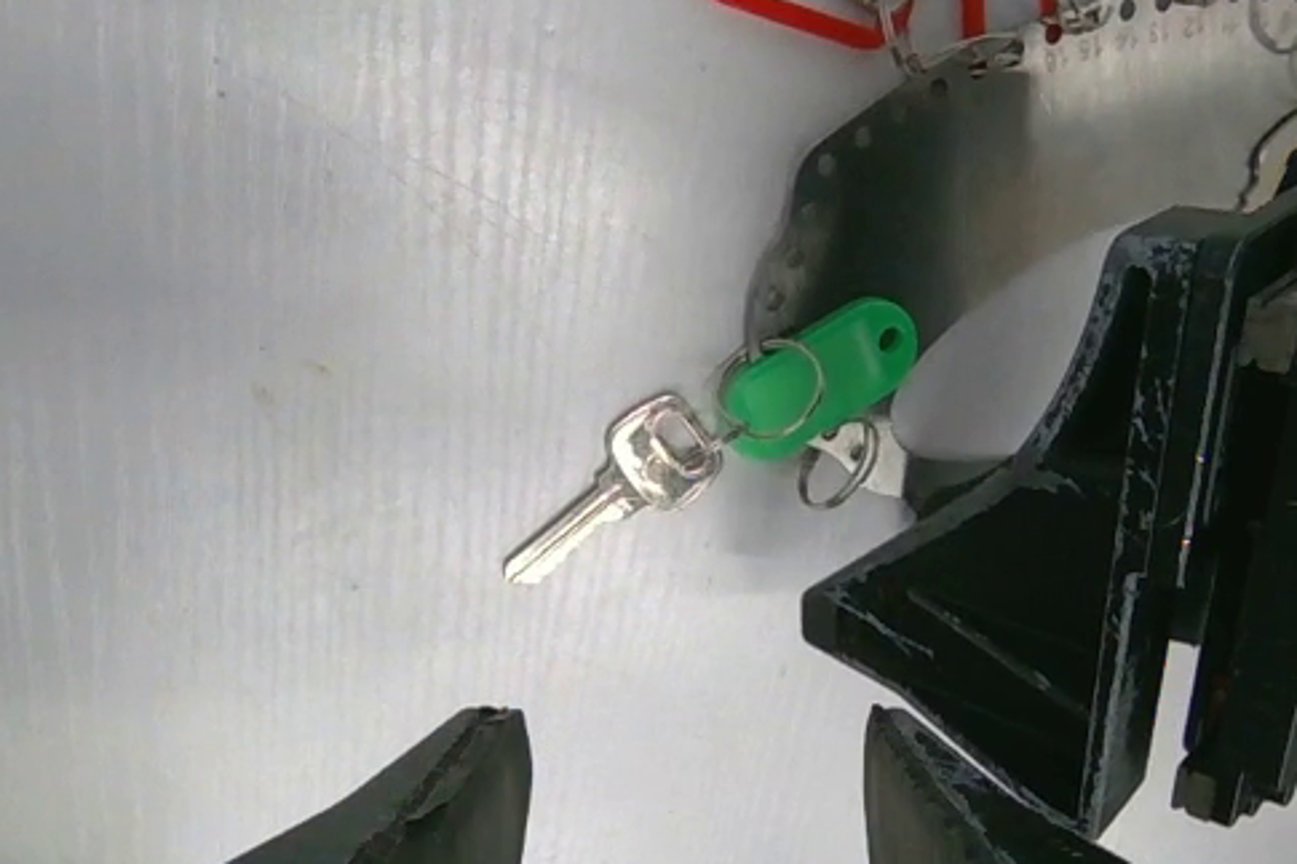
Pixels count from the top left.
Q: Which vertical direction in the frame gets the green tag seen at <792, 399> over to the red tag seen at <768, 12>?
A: up
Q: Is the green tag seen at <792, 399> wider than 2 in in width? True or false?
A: false
